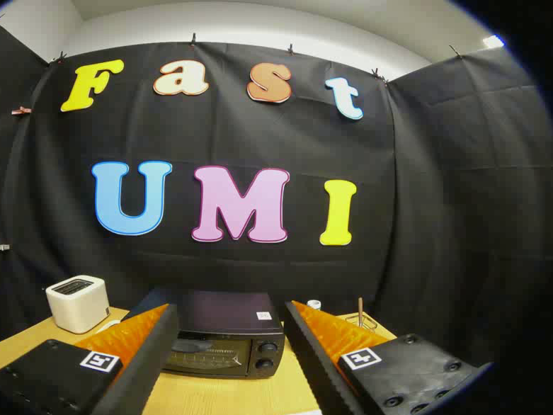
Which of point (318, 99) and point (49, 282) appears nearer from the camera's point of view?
point (49, 282)

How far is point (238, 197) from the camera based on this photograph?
851mm

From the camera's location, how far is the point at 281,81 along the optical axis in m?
0.958

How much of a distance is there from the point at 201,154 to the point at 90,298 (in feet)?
2.287

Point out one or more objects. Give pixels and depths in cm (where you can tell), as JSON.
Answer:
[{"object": "wooden table", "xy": [200, 411]}, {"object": "thin upright stick", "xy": [360, 311], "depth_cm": 63.5}, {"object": "black toaster oven", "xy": [224, 341], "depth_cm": 36.2}, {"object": "white pop-up toaster", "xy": [78, 303], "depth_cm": 39.7}]

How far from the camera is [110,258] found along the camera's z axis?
68.9 centimetres

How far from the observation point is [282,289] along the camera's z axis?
88.6 cm

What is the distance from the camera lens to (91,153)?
68.1 cm

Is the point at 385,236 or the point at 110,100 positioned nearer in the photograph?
the point at 110,100

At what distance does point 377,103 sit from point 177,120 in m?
1.071

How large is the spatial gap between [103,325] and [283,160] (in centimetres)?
95.8

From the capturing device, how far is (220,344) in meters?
0.361

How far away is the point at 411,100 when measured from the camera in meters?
1.065

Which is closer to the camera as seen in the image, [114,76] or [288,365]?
[288,365]

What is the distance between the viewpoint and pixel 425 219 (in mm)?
994

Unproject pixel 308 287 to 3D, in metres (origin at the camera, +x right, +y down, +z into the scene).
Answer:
(0.145, 0.384, 0.920)

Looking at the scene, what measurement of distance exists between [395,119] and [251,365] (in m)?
1.430

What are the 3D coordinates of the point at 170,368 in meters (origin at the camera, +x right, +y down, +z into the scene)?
(-0.208, 0.413, 0.351)
